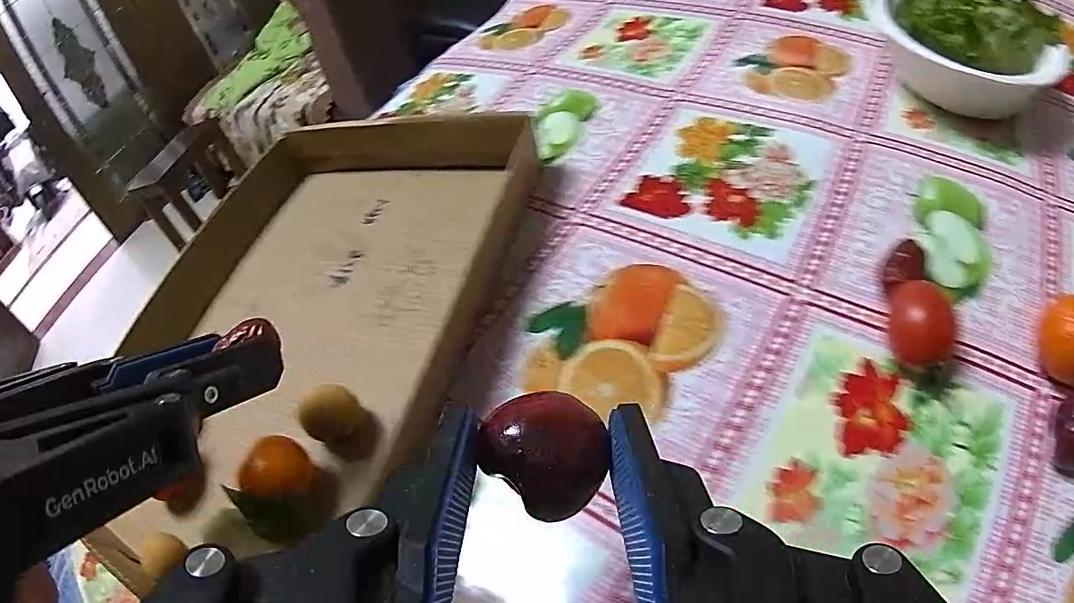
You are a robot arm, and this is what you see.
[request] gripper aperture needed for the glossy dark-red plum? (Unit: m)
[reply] Around 0.029 m
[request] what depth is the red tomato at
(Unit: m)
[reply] Around 0.162 m
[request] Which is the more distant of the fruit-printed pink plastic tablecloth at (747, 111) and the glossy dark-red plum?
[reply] The fruit-printed pink plastic tablecloth
